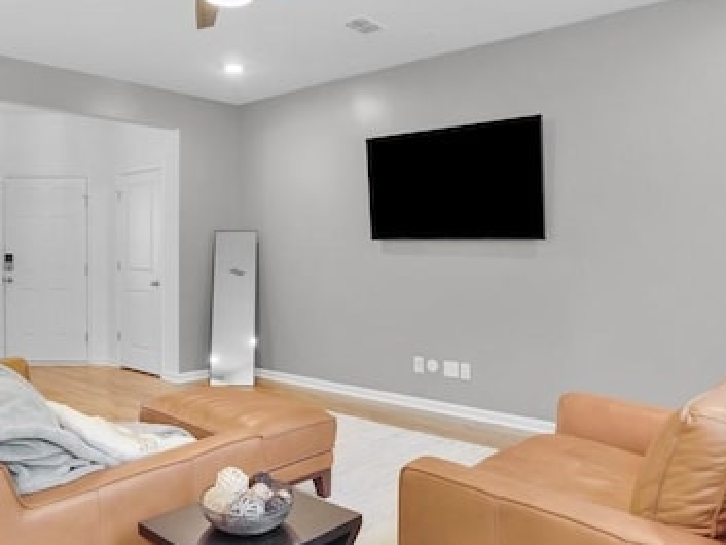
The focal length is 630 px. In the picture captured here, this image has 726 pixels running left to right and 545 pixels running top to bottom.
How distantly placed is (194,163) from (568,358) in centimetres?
361

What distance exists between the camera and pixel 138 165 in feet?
20.2

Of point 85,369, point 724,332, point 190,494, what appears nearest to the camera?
point 190,494

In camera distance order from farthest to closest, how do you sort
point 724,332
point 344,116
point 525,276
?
point 344,116
point 525,276
point 724,332

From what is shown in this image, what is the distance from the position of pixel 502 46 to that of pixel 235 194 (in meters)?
2.89

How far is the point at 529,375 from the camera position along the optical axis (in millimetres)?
4445

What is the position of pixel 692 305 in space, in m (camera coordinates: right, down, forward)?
(1.86, 0.18, 3.87)

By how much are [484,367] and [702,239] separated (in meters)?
1.60

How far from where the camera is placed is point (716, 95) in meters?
3.74

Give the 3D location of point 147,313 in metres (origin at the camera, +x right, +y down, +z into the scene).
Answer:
(-2.20, 0.41, 6.19)

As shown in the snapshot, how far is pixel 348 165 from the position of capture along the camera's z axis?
534cm

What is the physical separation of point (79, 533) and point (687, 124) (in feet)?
12.3

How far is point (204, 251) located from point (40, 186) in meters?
2.22

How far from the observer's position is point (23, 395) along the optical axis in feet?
5.69

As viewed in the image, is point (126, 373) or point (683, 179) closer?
point (683, 179)

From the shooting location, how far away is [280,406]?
308 cm

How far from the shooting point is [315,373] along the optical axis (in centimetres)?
564

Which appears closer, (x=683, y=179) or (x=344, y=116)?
(x=683, y=179)

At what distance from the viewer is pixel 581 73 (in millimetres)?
4181

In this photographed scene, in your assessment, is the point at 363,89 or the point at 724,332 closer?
the point at 724,332

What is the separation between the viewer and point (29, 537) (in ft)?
5.25

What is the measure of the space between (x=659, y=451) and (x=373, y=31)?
3.27m

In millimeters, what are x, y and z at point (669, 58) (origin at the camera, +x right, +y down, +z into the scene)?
(1767, -1256, 3876)
